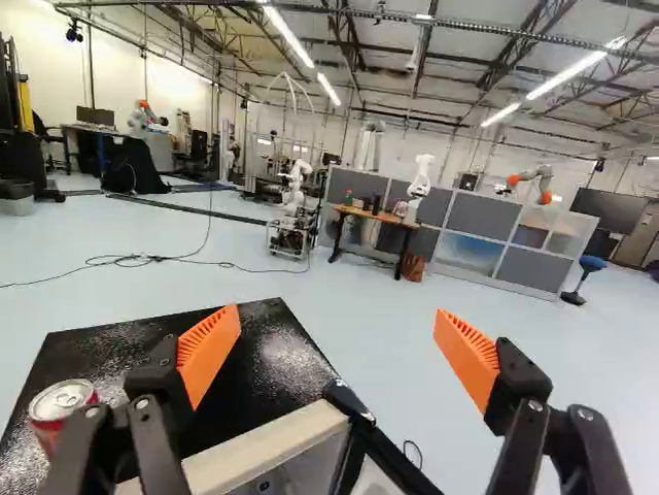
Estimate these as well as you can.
What's the depth to the desk seen at (377, 215) (metres)? Format: JSON -> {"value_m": 3.19}
What's the depth to the spot at pixel (332, 446) (metres)? Format: JSON -> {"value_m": 0.43}
What's the depth to the spot at pixel (342, 246) (metres)? Format: JSON -> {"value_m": 3.79}
What's the depth to the fridge seen at (273, 355) (metres)? Format: JSON -> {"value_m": 0.51}
What's the depth to the spot at pixel (390, 70) (metres)? Format: JSON -> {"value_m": 7.24}
